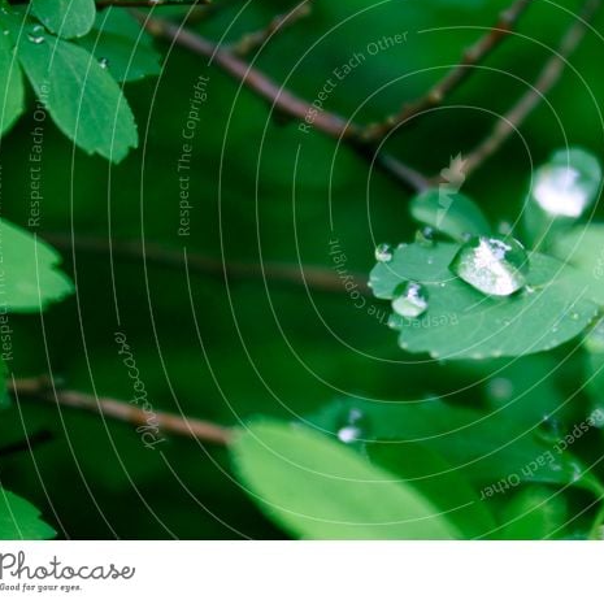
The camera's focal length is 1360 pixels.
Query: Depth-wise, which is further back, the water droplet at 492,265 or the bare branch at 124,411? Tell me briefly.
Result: The bare branch, I'd say.
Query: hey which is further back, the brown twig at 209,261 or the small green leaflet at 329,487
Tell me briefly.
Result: The brown twig lies farther out.
